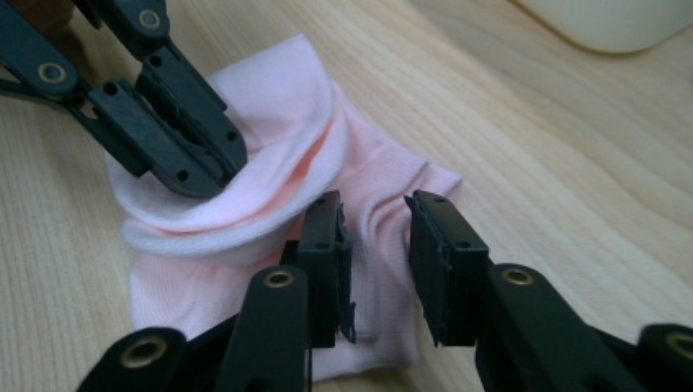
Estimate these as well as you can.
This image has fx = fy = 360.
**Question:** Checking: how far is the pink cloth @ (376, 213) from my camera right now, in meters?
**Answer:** about 0.097 metres

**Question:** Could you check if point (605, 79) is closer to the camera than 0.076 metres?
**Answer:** no

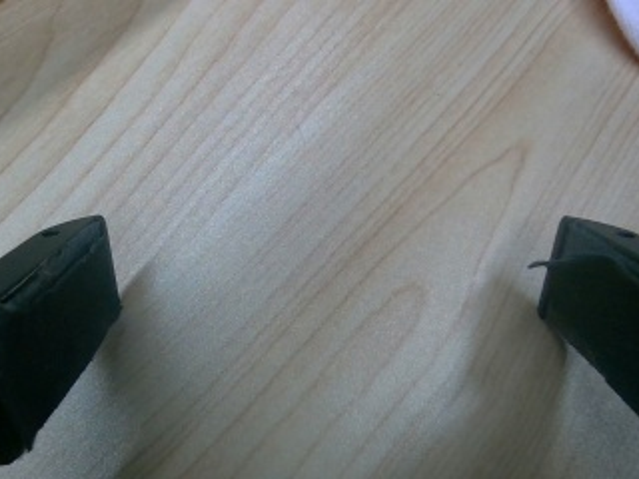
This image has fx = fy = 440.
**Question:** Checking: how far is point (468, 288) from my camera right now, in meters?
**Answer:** about 0.100 metres

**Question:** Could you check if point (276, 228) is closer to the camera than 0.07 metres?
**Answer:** no

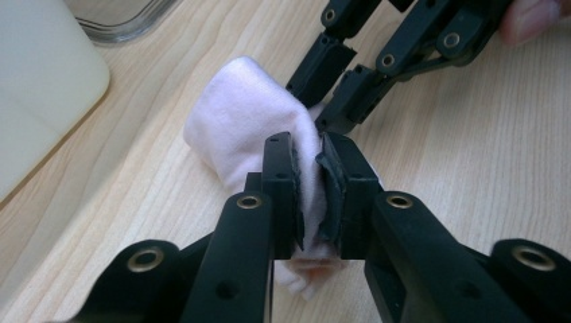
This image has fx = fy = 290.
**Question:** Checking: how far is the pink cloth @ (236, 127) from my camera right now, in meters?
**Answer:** about 0.099 metres

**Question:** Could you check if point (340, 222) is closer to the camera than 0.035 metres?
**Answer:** no

